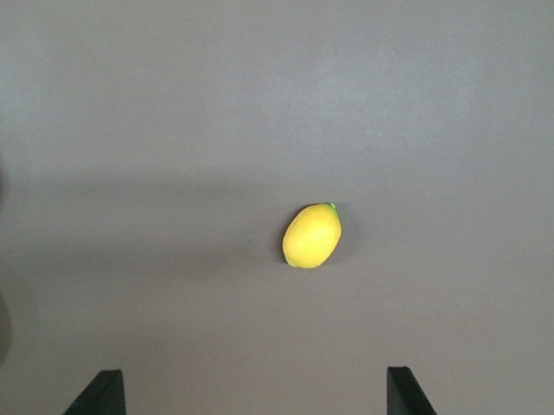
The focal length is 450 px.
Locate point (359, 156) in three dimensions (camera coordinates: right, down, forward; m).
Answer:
(0.107, -0.065, 0.572)

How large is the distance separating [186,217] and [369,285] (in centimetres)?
26.1

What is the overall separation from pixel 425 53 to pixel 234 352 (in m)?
0.468

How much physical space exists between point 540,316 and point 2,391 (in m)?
0.762

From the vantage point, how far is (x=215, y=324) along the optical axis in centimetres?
61.2

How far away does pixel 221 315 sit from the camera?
1.999 feet

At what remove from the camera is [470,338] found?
611 mm

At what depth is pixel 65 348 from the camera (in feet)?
2.032

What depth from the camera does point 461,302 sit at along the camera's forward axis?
1.979 feet

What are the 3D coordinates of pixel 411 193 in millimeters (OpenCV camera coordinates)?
(176, -18, 579)

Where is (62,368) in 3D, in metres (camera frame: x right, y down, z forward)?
(-0.300, 0.226, 0.625)

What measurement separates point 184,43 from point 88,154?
188 millimetres

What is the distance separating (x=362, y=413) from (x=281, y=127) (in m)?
0.420

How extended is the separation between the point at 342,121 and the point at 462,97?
6.07 inches

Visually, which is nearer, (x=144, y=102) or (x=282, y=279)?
(x=144, y=102)

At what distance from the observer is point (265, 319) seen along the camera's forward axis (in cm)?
61.0

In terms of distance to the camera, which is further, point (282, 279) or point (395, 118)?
point (282, 279)

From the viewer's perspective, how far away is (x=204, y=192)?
22.90 inches

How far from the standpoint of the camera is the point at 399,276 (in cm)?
59.8

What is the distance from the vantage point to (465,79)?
55.4 centimetres
